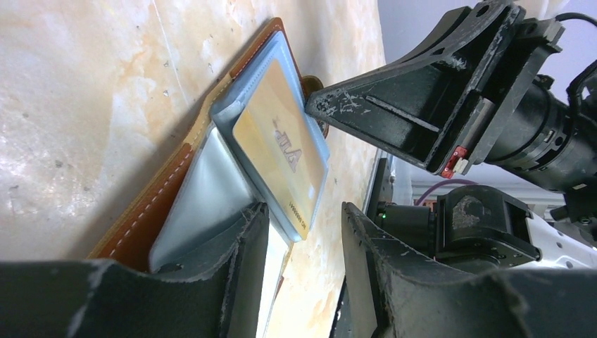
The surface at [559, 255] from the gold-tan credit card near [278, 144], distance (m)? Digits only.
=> 0.307
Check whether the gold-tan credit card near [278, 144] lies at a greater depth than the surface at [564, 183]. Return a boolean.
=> false
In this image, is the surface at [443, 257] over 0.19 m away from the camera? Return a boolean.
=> true
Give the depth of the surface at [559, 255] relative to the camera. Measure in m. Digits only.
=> 0.288
